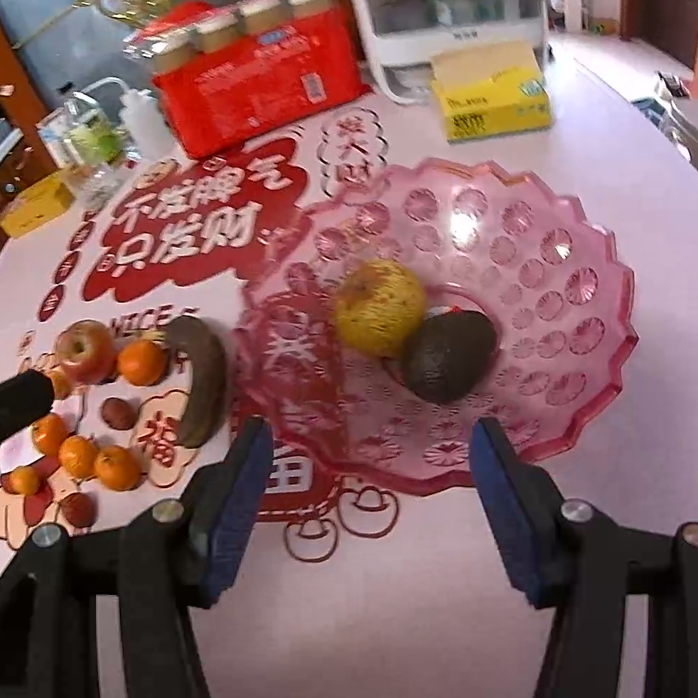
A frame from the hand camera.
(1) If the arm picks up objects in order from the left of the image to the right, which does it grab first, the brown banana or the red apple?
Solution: The red apple
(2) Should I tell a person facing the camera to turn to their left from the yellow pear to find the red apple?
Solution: No
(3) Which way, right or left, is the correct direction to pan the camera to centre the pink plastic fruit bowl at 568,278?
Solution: Right
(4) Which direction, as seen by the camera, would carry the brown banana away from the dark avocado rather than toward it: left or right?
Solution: Left
